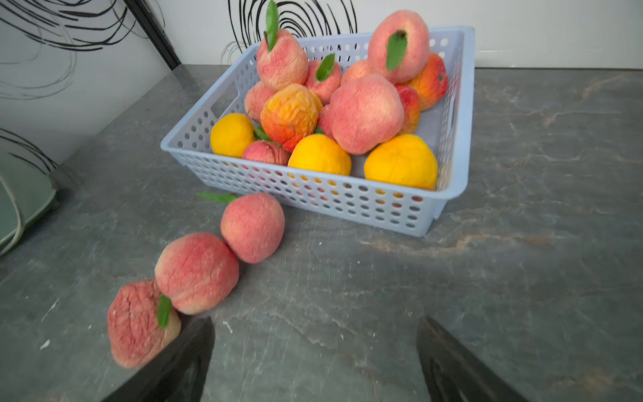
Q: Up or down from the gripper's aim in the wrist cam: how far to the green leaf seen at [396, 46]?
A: up: 0.116 meters
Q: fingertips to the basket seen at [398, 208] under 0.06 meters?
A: no
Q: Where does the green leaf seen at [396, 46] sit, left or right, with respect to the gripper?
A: right
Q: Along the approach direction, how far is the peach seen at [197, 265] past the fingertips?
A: 0.093 meters
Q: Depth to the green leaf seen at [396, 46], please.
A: 0.231 meters
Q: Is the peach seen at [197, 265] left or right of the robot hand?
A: left
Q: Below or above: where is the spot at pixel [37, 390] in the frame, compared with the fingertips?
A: below
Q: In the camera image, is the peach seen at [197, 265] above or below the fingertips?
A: above
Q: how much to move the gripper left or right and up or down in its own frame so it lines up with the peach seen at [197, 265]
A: left: 0.107 meters, then down: 0.052 meters
